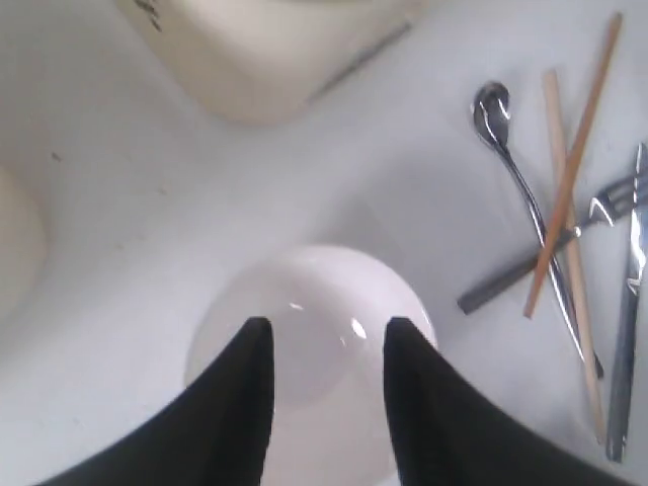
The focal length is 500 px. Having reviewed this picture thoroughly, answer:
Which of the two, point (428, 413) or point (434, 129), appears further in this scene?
point (434, 129)

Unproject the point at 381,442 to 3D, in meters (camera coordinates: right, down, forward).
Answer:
(0.030, 0.115, 0.260)

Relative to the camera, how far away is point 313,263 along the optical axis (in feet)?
0.93

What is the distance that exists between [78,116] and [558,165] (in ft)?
0.96

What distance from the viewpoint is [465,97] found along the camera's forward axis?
32.9cm

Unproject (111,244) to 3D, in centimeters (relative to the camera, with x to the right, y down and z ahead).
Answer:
(-11.0, 1.3, 26.2)

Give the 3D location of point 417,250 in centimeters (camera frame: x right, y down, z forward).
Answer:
(5.7, 1.8, 30.1)

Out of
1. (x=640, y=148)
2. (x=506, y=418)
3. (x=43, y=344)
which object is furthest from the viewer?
(x=640, y=148)

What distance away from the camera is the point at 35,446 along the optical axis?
0.779 ft

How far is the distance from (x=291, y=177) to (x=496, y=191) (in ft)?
0.44

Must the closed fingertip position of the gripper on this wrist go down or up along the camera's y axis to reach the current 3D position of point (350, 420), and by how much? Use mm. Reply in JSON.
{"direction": "down", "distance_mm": 77}

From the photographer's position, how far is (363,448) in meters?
0.27

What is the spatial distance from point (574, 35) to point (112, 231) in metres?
0.33

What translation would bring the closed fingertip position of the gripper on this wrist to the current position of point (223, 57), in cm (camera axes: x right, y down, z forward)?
(-4.1, -9.7, 8.1)

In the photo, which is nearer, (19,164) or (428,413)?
(428,413)

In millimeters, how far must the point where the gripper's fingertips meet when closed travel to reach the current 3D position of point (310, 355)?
161

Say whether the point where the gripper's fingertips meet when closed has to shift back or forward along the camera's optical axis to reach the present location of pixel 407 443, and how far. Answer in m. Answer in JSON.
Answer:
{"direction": "back", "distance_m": 0.026}

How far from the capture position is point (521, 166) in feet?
1.08

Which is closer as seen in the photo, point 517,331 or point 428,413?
point 428,413

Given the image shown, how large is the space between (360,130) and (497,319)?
0.467 feet

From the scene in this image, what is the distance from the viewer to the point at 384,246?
29.6 cm

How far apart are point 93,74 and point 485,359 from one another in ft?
0.91

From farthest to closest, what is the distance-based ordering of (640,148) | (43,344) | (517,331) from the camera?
1. (640,148)
2. (517,331)
3. (43,344)

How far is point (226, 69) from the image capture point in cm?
21.1

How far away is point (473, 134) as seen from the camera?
1.067ft

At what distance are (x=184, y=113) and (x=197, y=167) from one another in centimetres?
3.2

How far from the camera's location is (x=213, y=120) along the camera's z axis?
0.942 feet
